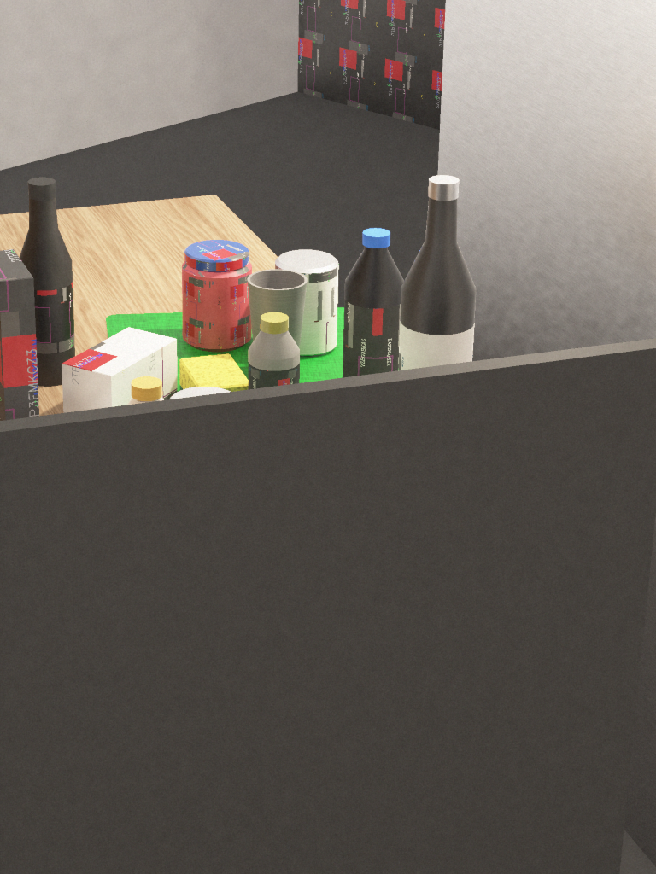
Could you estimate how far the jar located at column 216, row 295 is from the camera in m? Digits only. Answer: 2.34
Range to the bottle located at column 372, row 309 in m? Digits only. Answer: 2.21
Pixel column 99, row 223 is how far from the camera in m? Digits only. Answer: 2.79
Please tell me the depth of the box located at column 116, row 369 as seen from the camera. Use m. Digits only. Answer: 2.14
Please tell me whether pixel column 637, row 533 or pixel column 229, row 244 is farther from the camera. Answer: pixel column 229, row 244
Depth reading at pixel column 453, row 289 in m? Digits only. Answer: 2.03
